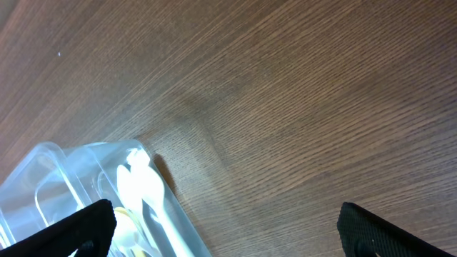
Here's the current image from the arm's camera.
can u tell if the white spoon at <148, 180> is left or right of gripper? left
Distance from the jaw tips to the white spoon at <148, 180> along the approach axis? 14.1 cm
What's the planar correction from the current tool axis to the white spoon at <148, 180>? 9.0 cm left / 9.3 cm down
